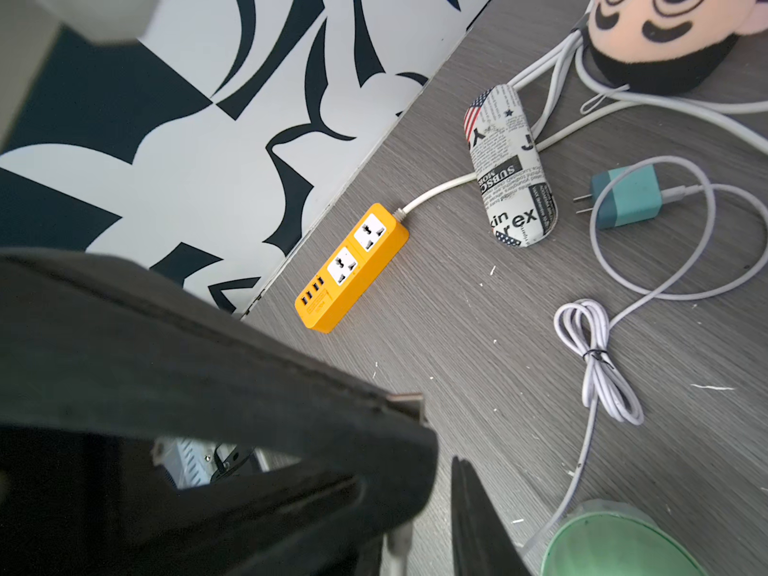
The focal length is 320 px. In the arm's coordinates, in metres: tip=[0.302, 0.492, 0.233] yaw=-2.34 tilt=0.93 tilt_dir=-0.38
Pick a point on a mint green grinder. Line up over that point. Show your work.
Mint green grinder: pixel (609, 541)
Going straight down, the gripper lands at: (538, 443)
Error right in the image ≈ 0.044 m
Error up in the image ≈ -0.038 m
Image right, in the arm's axes = (cos(yaw), sin(yaw)) = (cos(-2.34), sin(-2.34)) = (-0.696, -0.718)
Image up, in the arm's axes = (-sin(yaw), cos(yaw)) = (0.718, -0.696)
Move = error right * image right + error up * image up = 0.044 * (-0.696, -0.718) + (-0.038) * (0.718, -0.696) = (-0.058, -0.005) m
Goal = tip + move = (0.302, 0.492) + (-0.058, -0.005) = (0.244, 0.487) m
Length of the move = sqrt((-0.058)^2 + (-0.005)^2) = 0.058 m
Lined up before the move (within 0.02 m)? 0.058 >= 0.02, so no
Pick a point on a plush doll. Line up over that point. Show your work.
Plush doll: pixel (660, 42)
Going straight down, the gripper lands at: (538, 443)
Error right in the image ≈ 0.130 m
Error up in the image ≈ 0.267 m
Image right, in the arm's axes = (cos(yaw), sin(yaw)) = (cos(-2.34), sin(-2.34)) = (-0.696, -0.718)
Image up, in the arm's axes = (-sin(yaw), cos(yaw)) = (0.718, -0.696)
Move = error right * image right + error up * image up = 0.130 * (-0.696, -0.718) + 0.267 * (0.718, -0.696) = (0.101, -0.279) m
Goal = tip + move = (0.302, 0.492) + (0.101, -0.279) = (0.403, 0.213) m
Length of the move = sqrt(0.101^2 + (-0.279)^2) = 0.297 m
Lined up before the move (within 0.02 m)? 0.297 >= 0.02, so no
